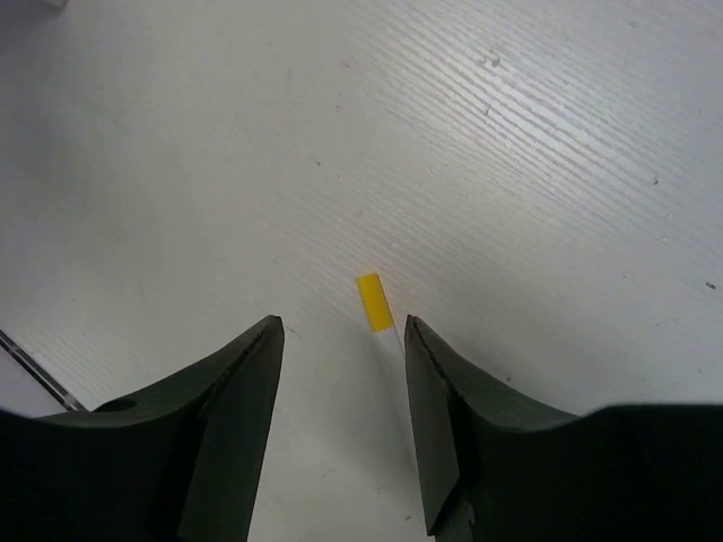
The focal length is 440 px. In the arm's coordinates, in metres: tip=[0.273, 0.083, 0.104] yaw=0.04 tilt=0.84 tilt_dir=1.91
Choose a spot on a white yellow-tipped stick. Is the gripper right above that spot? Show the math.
White yellow-tipped stick: at (380, 318)
Spot straight below the gripper: (404, 292)
Offset right in the picture ≈ -0.013 m
Offset up in the picture ≈ -0.014 m
Picture right, in the arm's axes = (cos(yaw), sin(yaw)) = (cos(0.04), sin(0.04)) = (0.999, 0.040)
Picture up, in the arm's axes = (-sin(yaw), cos(yaw)) = (-0.040, 0.999)
Move = offset right × picture right + offset up × picture up = -0.013 × (0.999, 0.040) + (-0.014) × (-0.040, 0.999) = (-0.012, -0.015) m
Goal = tip + move = (0.273, 0.083) + (-0.012, -0.015) = (0.261, 0.068) m
Distance to move = √((-0.012)² + (-0.015)²) = 0.019 m
Lined up (within 0.02 m)? 0.019 < 0.02, so yes
